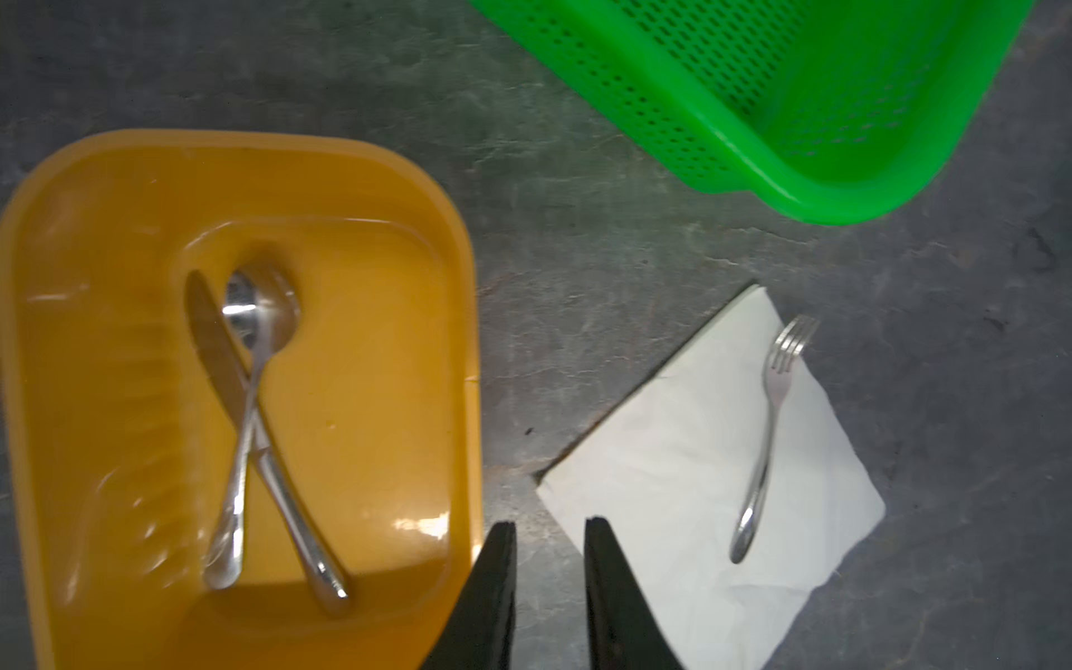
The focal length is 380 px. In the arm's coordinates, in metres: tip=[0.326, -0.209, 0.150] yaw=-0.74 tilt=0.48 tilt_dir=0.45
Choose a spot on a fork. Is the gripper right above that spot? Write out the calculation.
Fork: pixel (779, 386)
Where the gripper would land: (494, 412)
Error right in the picture: about 0.194 m
Error up in the picture: about 0.010 m
Picture right, in the arm's axes = (cos(yaw), sin(yaw)) = (cos(-0.74), sin(-0.74)) = (0.738, -0.674)
Picture up, in the arm's axes = (-sin(yaw), cos(yaw)) = (0.674, 0.738)
Move = error right * picture right + error up * picture up = 0.194 * (0.738, -0.674) + 0.010 * (0.674, 0.738) = (0.150, -0.123) m
Goal = tip + move = (0.326, -0.209) + (0.150, -0.123) = (0.476, -0.332) m
Distance to move = sqrt(0.150^2 + (-0.123)^2) = 0.194 m
Lined up (within 0.02 m)? 0.194 >= 0.02, so no
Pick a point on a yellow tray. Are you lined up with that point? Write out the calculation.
Yellow tray: pixel (378, 277)
Where the gripper would land: (494, 412)
Error right in the picture: about -0.065 m
Error up in the picture: about 0.074 m
Picture right, in the arm's axes = (cos(yaw), sin(yaw)) = (cos(-0.74), sin(-0.74)) = (0.738, -0.674)
Picture up, in the arm's axes = (-sin(yaw), cos(yaw)) = (0.674, 0.738)
Move = error right * picture right + error up * picture up = -0.065 * (0.738, -0.674) + 0.074 * (0.674, 0.738) = (0.002, 0.098) m
Goal = tip + move = (0.326, -0.209) + (0.002, 0.098) = (0.328, -0.111) m
Distance to move = sqrt(0.002^2 + 0.098^2) = 0.098 m
Lined up (within 0.02 m)? 0.098 >= 0.02, so no
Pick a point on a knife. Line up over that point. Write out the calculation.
Knife: pixel (210, 341)
Where the gripper would land: (494, 412)
Error right in the picture: about -0.148 m
Error up in the picture: about 0.042 m
Picture right, in the arm's axes = (cos(yaw), sin(yaw)) = (cos(-0.74), sin(-0.74)) = (0.738, -0.674)
Picture up, in the arm's axes = (-sin(yaw), cos(yaw)) = (0.674, 0.738)
Move = error right * picture right + error up * picture up = -0.148 * (0.738, -0.674) + 0.042 * (0.674, 0.738) = (-0.081, 0.131) m
Goal = tip + move = (0.326, -0.209) + (-0.081, 0.131) = (0.245, -0.078) m
Distance to move = sqrt((-0.081)^2 + 0.131^2) = 0.154 m
Lined up before moving (within 0.02 m)? 0.154 >= 0.02, so no
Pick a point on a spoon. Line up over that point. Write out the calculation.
Spoon: pixel (258, 325)
Where the gripper would land: (494, 412)
Error right in the picture: about -0.120 m
Error up in the picture: about 0.050 m
Picture right, in the arm's axes = (cos(yaw), sin(yaw)) = (cos(-0.74), sin(-0.74)) = (0.738, -0.674)
Picture up, in the arm's axes = (-sin(yaw), cos(yaw)) = (0.674, 0.738)
Move = error right * picture right + error up * picture up = -0.120 * (0.738, -0.674) + 0.050 * (0.674, 0.738) = (-0.055, 0.118) m
Goal = tip + move = (0.326, -0.209) + (-0.055, 0.118) = (0.271, -0.091) m
Distance to move = sqrt((-0.055)^2 + 0.118^2) = 0.130 m
Lined up before moving (within 0.02 m)? 0.130 >= 0.02, so no
